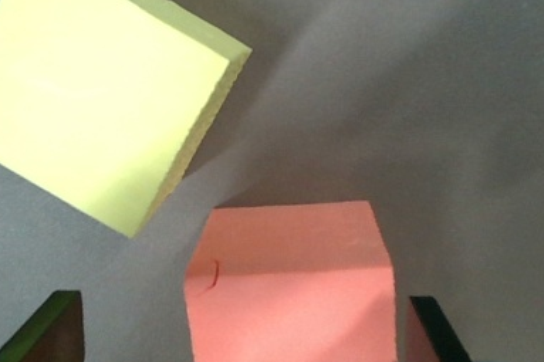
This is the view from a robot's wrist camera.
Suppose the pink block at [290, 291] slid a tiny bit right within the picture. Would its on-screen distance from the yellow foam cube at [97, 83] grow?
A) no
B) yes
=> B)
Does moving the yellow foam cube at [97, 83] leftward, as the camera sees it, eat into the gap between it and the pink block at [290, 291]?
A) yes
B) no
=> B)
